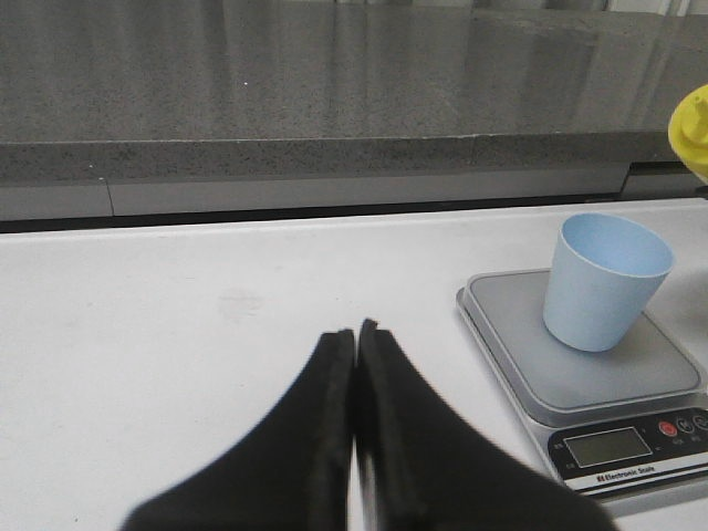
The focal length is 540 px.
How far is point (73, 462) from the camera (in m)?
0.35
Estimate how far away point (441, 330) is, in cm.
46.8
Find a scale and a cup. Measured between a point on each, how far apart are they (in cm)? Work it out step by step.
Scale: at (615, 419), depth ≈ 37.8 cm
Cup: at (603, 287), depth ≈ 36.2 cm
Gap across the image ≈ 9.4 cm
Depth gap = 37.8 − 36.2 = 1.6 cm
Total distance = √(gap across the image² + depth gap²) = √(9.4² + 1.6²) = 9.5 cm
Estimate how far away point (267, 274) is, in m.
0.51
